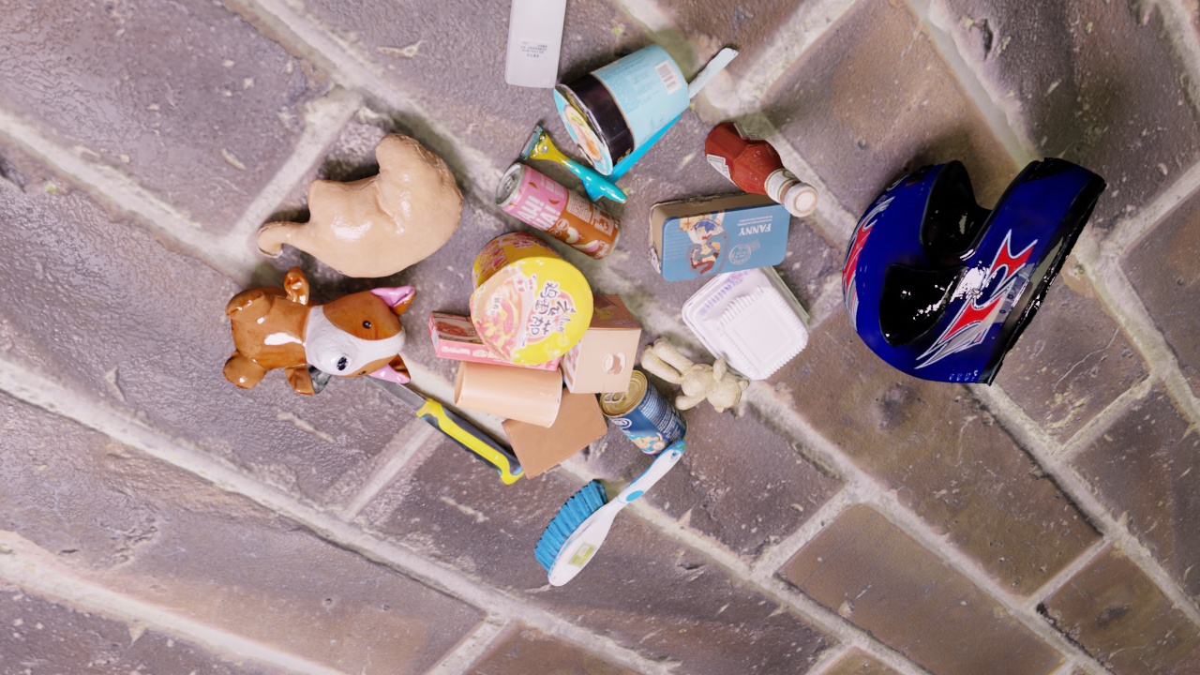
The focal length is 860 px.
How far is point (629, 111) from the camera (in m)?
0.88
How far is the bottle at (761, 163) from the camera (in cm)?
96.2
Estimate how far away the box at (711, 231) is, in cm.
107.7
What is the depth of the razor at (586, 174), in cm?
98.4
